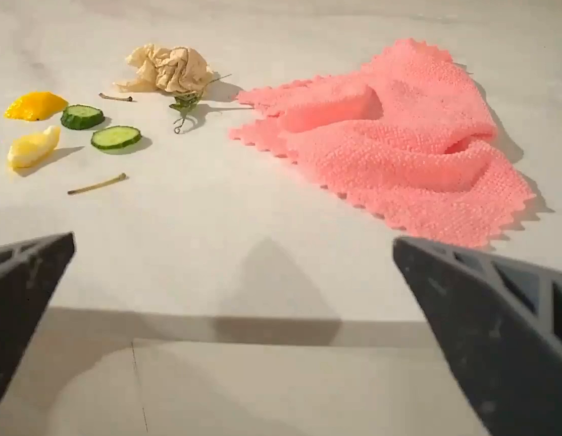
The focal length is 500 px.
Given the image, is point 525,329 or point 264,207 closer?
point 525,329

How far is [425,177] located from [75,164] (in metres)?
0.176

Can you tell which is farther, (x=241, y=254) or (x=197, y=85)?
(x=197, y=85)

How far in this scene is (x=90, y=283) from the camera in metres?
0.176

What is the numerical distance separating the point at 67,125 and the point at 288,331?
200 mm

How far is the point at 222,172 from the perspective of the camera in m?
0.246

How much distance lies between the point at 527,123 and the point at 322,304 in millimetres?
208

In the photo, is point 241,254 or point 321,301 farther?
point 241,254

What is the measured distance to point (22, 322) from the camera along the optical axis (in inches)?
3.51

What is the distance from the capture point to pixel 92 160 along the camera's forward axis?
0.253 metres

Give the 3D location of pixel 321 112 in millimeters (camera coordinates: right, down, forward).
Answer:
(26, -62, 296)

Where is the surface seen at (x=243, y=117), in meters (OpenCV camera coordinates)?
(-0.023, -0.061, 0.304)

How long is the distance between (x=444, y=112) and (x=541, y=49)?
24.0 cm

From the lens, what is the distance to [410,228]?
20.7 cm

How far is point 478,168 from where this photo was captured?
0.242m

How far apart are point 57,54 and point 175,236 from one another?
0.328 m

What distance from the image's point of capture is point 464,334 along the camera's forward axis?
3.61 inches

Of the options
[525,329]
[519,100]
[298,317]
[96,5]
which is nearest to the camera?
[525,329]

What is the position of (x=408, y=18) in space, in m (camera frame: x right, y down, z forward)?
(0.162, -0.240, 0.580)

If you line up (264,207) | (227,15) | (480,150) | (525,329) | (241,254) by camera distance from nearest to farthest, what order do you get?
(525,329)
(241,254)
(264,207)
(480,150)
(227,15)

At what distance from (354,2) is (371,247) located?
591mm

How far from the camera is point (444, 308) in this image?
0.319ft

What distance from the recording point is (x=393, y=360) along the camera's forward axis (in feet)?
0.560
